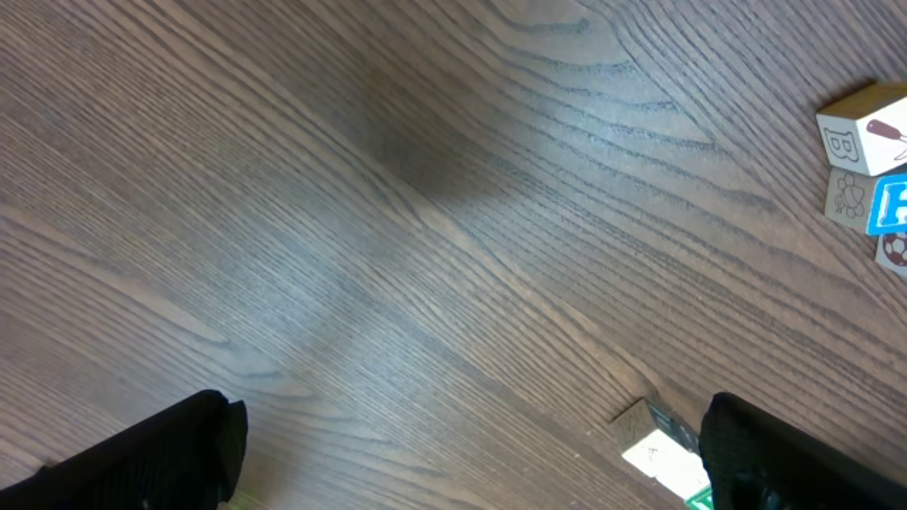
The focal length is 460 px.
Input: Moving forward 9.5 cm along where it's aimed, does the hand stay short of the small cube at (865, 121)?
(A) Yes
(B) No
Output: A
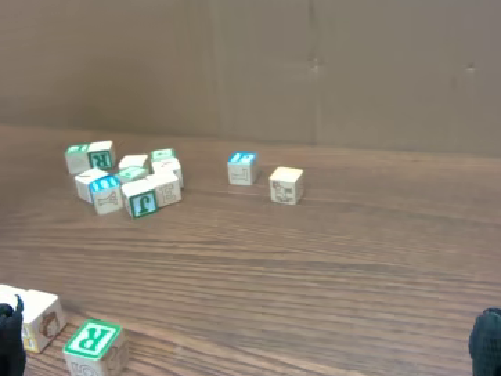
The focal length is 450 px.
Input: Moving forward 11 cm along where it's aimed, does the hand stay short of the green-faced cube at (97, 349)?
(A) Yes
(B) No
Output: A
